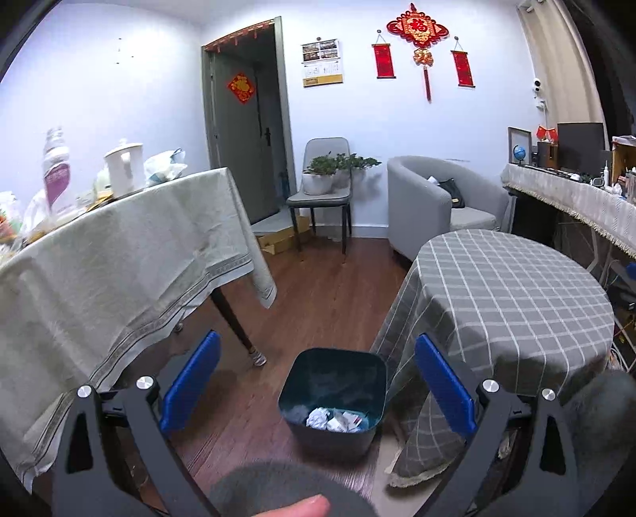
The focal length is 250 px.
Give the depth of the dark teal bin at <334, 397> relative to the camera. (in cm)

67.7 cm.

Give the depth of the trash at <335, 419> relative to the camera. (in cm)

63.5 cm.

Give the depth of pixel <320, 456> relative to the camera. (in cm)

53.9 cm.

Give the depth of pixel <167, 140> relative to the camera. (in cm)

153.3 cm.

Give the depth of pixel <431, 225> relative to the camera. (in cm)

109.7 cm.

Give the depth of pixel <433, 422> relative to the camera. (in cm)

29.2 cm.

